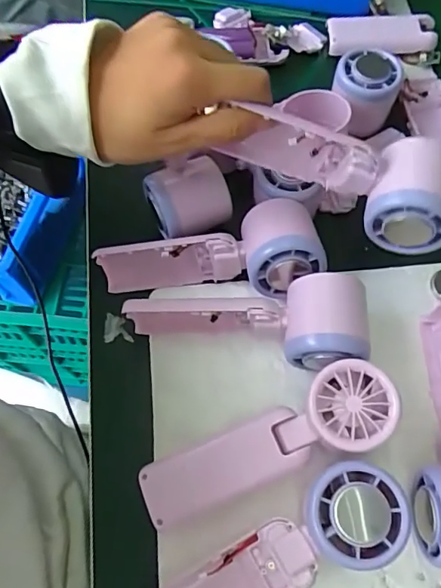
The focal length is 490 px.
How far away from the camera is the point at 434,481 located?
0.29m

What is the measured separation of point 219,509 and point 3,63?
29.1cm

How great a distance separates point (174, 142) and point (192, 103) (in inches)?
0.92

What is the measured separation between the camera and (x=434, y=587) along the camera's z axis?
296 mm

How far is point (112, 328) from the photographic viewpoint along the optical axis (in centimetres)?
37.9

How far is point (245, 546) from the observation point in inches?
11.42

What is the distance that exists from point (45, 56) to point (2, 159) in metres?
0.10

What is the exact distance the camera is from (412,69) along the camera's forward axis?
0.48 m

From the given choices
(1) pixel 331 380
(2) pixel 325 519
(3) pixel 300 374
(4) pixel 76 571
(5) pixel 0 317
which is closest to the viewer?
(2) pixel 325 519

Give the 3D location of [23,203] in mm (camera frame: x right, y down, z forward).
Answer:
(-280, -128, 713)

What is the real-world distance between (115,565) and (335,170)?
12.20 inches

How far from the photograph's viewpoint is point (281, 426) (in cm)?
30.6

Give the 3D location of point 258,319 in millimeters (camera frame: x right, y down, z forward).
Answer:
(26, 17, 329)

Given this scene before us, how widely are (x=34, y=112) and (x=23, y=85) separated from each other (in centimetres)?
1.5

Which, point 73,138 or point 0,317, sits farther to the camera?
point 0,317

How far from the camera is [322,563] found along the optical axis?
300mm

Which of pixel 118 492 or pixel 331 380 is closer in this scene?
pixel 331 380

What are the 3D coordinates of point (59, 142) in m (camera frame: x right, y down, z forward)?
(-0.098, -0.092, 0.305)

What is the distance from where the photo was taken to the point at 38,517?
0.39 m

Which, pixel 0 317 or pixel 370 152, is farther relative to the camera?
pixel 0 317

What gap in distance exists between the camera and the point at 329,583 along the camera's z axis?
297mm

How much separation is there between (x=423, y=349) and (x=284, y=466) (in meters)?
0.14

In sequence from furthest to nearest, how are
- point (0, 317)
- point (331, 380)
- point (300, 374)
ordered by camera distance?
point (0, 317), point (300, 374), point (331, 380)
